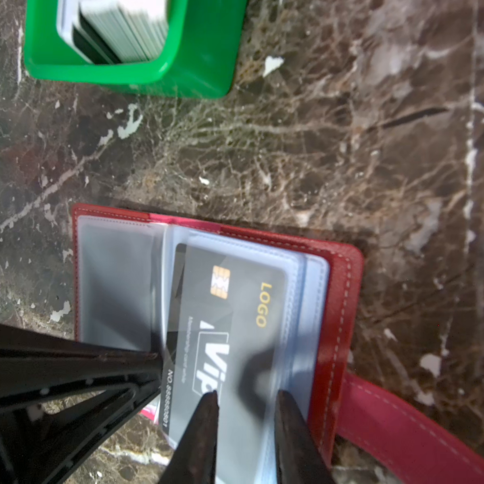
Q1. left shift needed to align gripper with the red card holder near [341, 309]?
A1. no

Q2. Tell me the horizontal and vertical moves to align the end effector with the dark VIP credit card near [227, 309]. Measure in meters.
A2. left: 0.005 / up: 0.021

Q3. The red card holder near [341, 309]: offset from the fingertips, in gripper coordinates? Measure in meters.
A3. right: 0.034 / up: 0.030 / forward: 0.011

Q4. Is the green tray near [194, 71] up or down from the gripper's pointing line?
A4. up

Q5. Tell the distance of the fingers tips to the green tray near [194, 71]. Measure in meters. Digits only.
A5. 0.110

